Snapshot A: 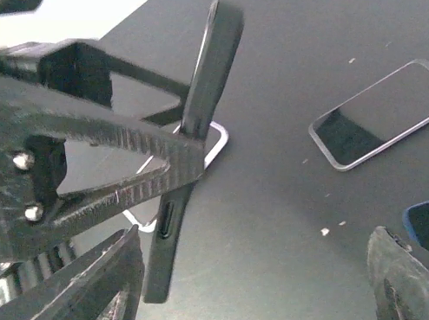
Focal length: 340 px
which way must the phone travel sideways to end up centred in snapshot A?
Left

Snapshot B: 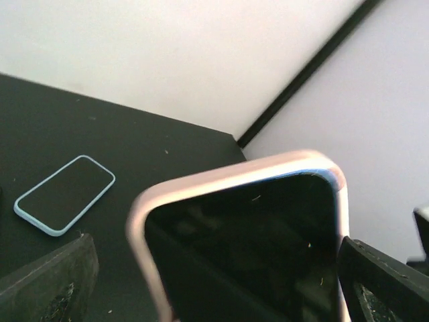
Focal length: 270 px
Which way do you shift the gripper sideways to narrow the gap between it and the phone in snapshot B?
Left

